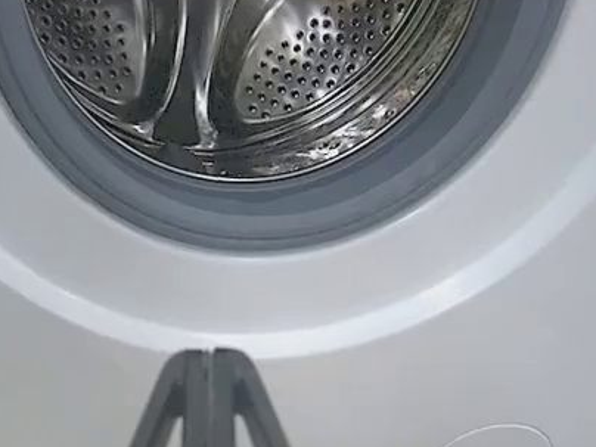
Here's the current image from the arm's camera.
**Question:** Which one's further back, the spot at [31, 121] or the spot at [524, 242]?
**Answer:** The spot at [524, 242].

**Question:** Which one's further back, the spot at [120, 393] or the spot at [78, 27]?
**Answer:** The spot at [78, 27].

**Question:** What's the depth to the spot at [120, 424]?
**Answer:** 52.7 cm.

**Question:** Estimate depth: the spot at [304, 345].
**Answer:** 52.3 cm.

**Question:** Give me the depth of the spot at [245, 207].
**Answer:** 49.5 cm.

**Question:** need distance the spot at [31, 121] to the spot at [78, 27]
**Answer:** 36.5 cm.

